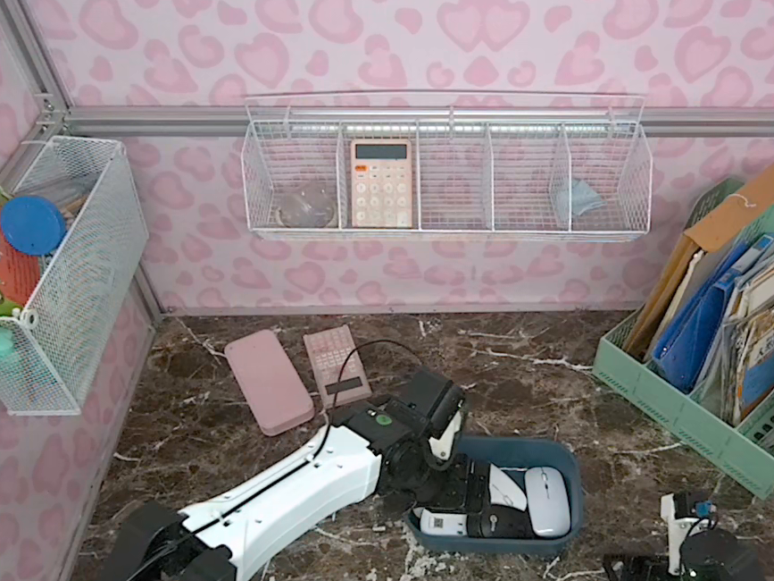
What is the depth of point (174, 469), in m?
1.022
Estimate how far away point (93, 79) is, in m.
0.931
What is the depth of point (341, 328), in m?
1.189
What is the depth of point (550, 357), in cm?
115.9
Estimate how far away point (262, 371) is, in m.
1.122
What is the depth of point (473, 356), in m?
1.164
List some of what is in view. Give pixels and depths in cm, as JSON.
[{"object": "black computer mouse", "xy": [500, 523], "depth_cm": 90.4}, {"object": "teal storage box", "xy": [511, 452], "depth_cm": 100.4}, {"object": "white boxy computer mouse", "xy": [432, 523], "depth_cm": 90.6}, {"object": "white slim computer mouse", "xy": [549, 509], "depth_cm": 95.2}, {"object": "white flat computer mouse", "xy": [502, 491], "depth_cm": 95.7}, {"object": "blue round lid", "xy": [37, 226], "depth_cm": 75.9}]
